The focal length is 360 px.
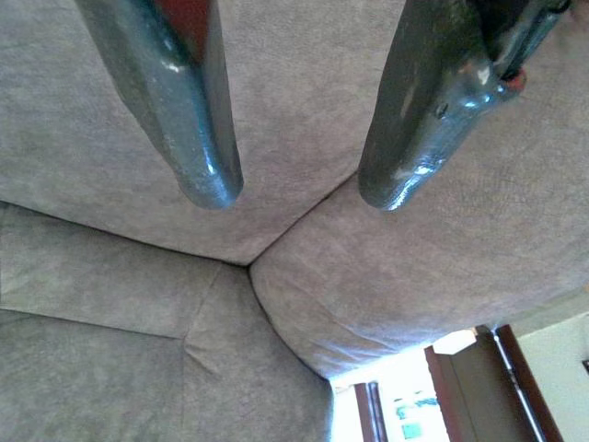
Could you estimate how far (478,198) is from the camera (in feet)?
1.124

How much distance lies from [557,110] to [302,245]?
12.66 inches

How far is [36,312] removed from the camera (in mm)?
437

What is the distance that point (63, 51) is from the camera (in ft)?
0.965

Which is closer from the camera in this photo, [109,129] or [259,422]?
[109,129]

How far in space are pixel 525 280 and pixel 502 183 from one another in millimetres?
126

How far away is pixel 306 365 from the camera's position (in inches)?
23.65

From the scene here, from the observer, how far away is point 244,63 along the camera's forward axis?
0.312 m

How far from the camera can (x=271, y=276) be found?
56.1 centimetres

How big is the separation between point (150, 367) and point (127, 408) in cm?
5.1

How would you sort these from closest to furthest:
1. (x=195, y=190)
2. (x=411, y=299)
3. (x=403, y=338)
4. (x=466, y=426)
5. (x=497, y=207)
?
(x=195, y=190) → (x=497, y=207) → (x=411, y=299) → (x=403, y=338) → (x=466, y=426)

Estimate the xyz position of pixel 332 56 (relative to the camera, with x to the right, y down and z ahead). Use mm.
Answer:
(31, -144, 318)

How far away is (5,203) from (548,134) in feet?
1.948

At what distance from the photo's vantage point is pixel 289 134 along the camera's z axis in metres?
0.375

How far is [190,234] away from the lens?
0.505m

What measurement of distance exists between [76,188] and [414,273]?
40.6 centimetres

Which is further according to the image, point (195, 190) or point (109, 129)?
point (109, 129)

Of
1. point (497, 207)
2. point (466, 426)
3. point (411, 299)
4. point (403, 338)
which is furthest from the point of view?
point (466, 426)

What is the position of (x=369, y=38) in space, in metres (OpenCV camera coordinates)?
(0.062, -0.157, 0.312)

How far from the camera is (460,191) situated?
349 mm

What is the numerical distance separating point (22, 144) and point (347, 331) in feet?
1.493

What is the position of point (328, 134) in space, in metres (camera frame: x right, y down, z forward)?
(0.032, -0.089, 0.382)

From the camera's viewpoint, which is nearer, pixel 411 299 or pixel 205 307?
pixel 411 299
